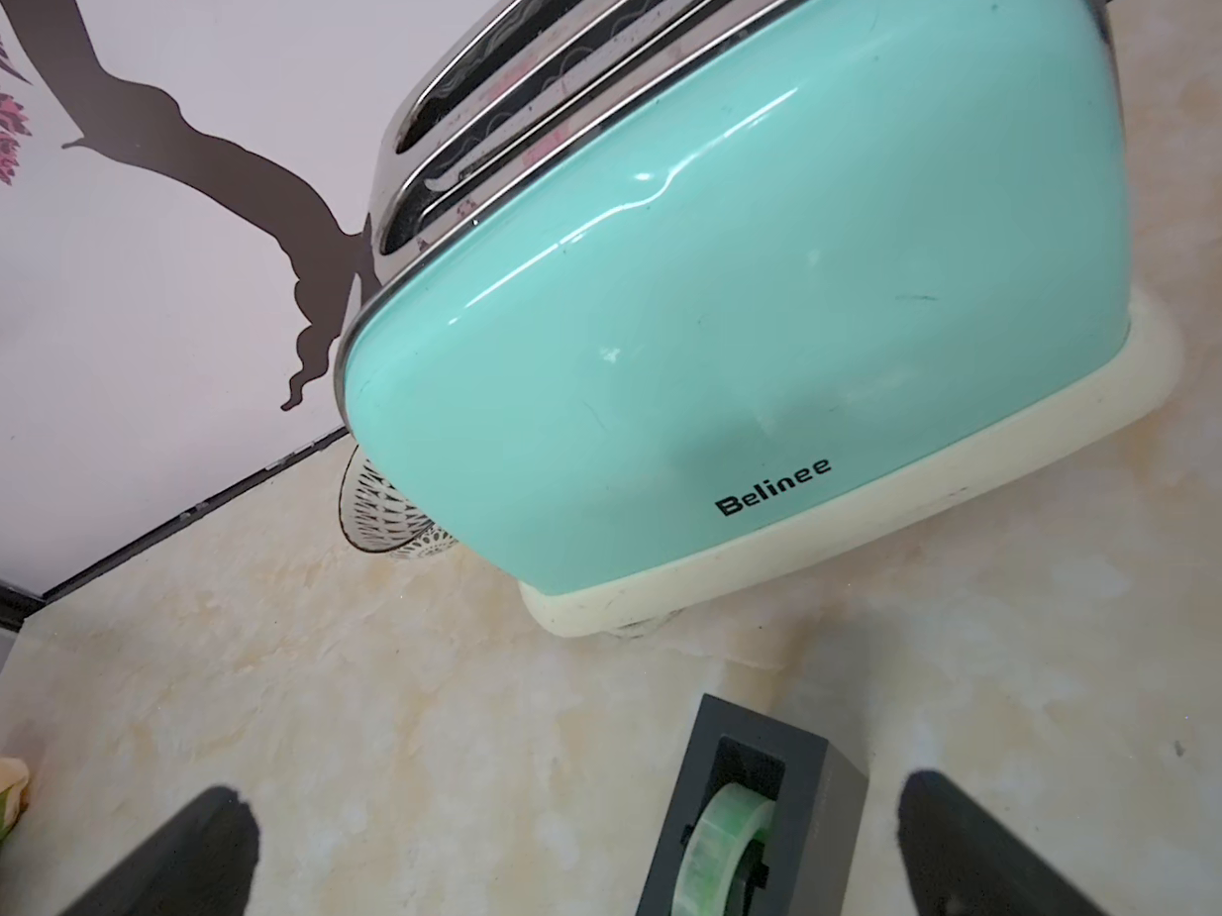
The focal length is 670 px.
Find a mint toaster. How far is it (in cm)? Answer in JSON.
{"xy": [760, 303], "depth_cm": 19.4}
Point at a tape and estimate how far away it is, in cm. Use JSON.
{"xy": [733, 827], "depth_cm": 19.7}
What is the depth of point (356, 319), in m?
0.214
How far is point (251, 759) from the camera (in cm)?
42.5
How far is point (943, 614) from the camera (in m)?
0.254
